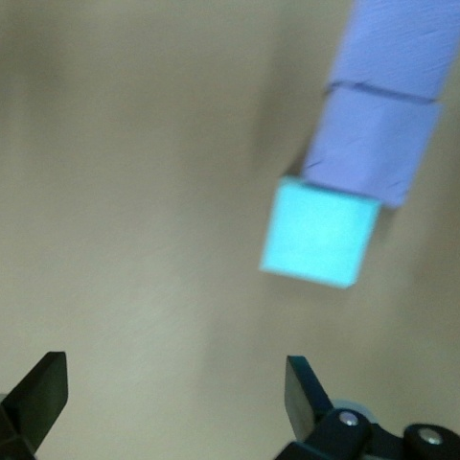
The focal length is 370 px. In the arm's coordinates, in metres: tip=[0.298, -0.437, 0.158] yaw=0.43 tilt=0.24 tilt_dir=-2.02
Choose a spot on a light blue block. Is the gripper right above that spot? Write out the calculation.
Light blue block: at (319, 230)
Spot straight below the gripper: (223, 261)
Gap right in the image ≈ 0.071 m
Gap up in the image ≈ 0.044 m
Image right, in the arm's axes = (cos(yaw), sin(yaw)) = (cos(0.43), sin(0.43)) = (0.909, 0.417)
Image up, in the arm's axes = (-sin(yaw), cos(yaw)) = (-0.417, 0.909)
Move = gap right × image right + gap up × image up = 0.071 × (0.909, 0.417) + 0.044 × (-0.417, 0.909) = (0.046, 0.070) m
Target = tip + move = (0.298, -0.437) + (0.046, 0.070) = (0.344, -0.367) m
Length of the move = √(0.046² + 0.070²) = 0.084 m
Lined up (within 0.02 m)? 0.084 ≥ 0.02, so no
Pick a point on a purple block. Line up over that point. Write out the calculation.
Purple block: at (371, 141)
Spot straight below the gripper: (223, 261)
Gap right in the image ≈ 0.098 m
Gap up in the image ≈ 0.099 m
Image right, in the arm's axes = (cos(yaw), sin(yaw)) = (cos(0.43), sin(0.43)) = (0.909, 0.417)
Image up, in the arm's axes = (-sin(yaw), cos(yaw)) = (-0.417, 0.909)
Move = gap right × image right + gap up × image up = 0.098 × (0.909, 0.417) + 0.099 × (-0.417, 0.909) = (0.048, 0.131) m
Target = tip + move = (0.298, -0.437) + (0.048, 0.131) = (0.346, -0.306) m
Length of the move = √(0.048² + 0.131²) = 0.140 m
Lined up to begin with (within 0.02 m)? 0.140 ≥ 0.02, so no
